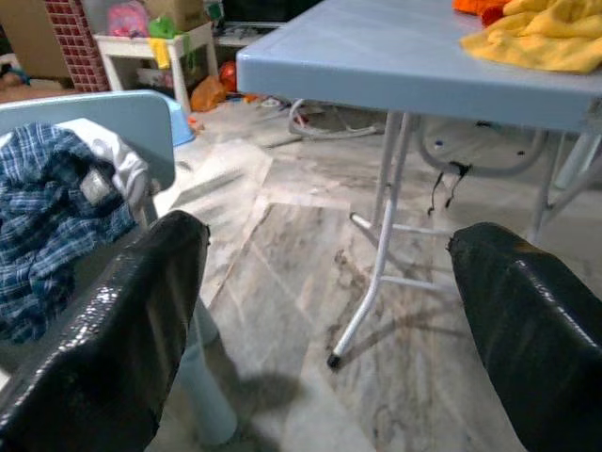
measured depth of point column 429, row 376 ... 37.0 in.
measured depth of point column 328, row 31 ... 22.0 in.
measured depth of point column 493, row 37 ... 17.5 in.
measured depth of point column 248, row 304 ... 43.9 in.
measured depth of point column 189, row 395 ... 29.2 in.
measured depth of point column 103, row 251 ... 18.6 in.
